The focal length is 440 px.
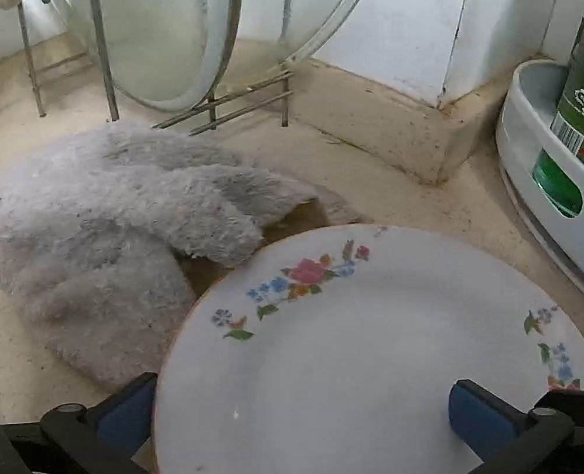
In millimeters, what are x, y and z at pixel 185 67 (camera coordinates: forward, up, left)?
(204, 86, 54)

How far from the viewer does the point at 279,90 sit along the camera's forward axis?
0.901ft

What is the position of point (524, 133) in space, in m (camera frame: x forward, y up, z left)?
(0.223, 0.063, -0.133)

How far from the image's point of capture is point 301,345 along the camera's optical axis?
159mm

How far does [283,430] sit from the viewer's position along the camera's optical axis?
0.441 ft

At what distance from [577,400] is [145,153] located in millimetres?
179

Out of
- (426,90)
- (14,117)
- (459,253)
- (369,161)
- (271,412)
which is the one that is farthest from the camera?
(14,117)

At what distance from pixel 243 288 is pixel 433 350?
78 millimetres

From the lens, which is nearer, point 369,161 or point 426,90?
point 426,90

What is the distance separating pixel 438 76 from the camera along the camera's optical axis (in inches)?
9.11

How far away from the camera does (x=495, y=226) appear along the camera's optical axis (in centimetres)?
22.9

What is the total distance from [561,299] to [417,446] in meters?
0.119

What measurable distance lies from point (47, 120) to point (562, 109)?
1.167 ft

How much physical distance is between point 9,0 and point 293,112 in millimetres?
198

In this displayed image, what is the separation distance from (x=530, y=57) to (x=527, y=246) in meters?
0.256

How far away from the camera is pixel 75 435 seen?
80 millimetres

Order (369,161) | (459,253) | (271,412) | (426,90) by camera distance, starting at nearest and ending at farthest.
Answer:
(271,412) → (459,253) → (426,90) → (369,161)

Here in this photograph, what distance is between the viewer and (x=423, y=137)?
242mm

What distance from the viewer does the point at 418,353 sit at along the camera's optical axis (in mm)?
160

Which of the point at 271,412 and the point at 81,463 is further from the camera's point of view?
the point at 271,412

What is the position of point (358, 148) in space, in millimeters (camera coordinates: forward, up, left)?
(276, 57, -42)

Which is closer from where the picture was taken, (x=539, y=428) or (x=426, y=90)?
(x=539, y=428)

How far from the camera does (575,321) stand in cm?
18.2
